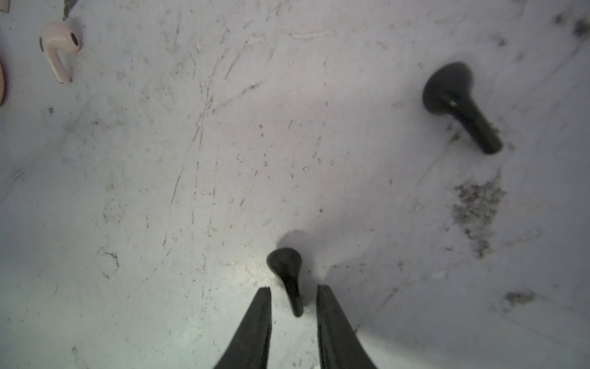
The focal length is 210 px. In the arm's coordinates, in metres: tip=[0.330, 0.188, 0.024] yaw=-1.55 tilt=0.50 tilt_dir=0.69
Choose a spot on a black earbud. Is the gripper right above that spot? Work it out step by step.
Black earbud: pixel (286, 262)
Spot straight below the gripper: (294, 294)
Gap right in the picture ≈ -0.004 m
Gap up in the picture ≈ 0.014 m
Picture right, in the arm's axes = (cos(yaw), sin(yaw)) = (cos(-1.55), sin(-1.55)) = (0.021, -1.000)
Picture up, in the arm's axes = (-sin(yaw), cos(yaw)) = (1.000, 0.021)
Move = gap right · picture right + gap up · picture up = -0.004 · (0.021, -1.000) + 0.014 · (1.000, 0.021) = (0.014, 0.004) m
Goal = tip + move = (0.330, 0.188) + (0.014, 0.004) = (0.344, 0.192) m
Distance to move = √(0.014² + 0.004²) = 0.015 m
Lined up (within 0.02 m)? 0.015 < 0.02, so yes
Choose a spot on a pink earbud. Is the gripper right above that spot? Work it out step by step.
Pink earbud: pixel (59, 41)
Spot straight below the gripper: (294, 294)
Gap right in the picture ≈ -0.147 m
Gap up in the picture ≈ 0.125 m
Picture right, in the arm's axes = (cos(yaw), sin(yaw)) = (cos(-1.55), sin(-1.55)) = (0.021, -1.000)
Picture up, in the arm's axes = (-sin(yaw), cos(yaw)) = (1.000, 0.021)
Move = gap right · picture right + gap up · picture up = -0.147 · (0.021, -1.000) + 0.125 · (1.000, 0.021) = (0.122, 0.150) m
Goal = tip + move = (0.330, 0.188) + (0.122, 0.150) = (0.452, 0.338) m
Distance to move = √(0.122² + 0.150²) = 0.193 m
Lined up (within 0.02 m)? 0.193 ≥ 0.02, so no
